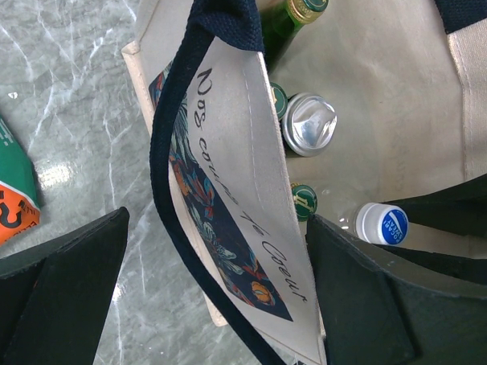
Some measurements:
The bag located at column 357, row 58 or the green-and-gold cap located at column 307, row 2 — which is the hand nearer to?
1) the green-and-gold cap
2) the bag
Answer: 1) the green-and-gold cap
